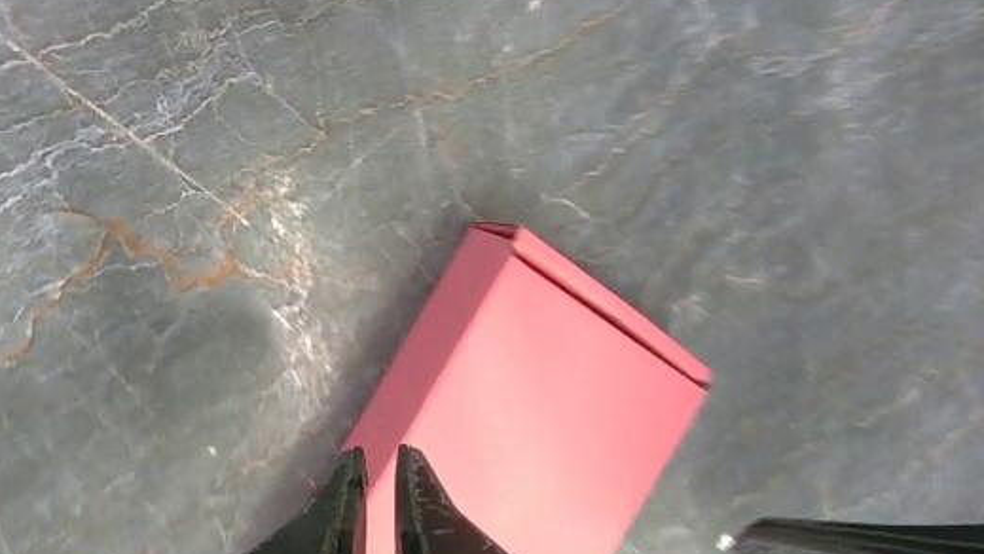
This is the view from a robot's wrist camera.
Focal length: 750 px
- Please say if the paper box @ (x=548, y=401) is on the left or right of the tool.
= right
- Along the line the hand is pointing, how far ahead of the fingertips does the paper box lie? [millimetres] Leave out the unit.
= 38
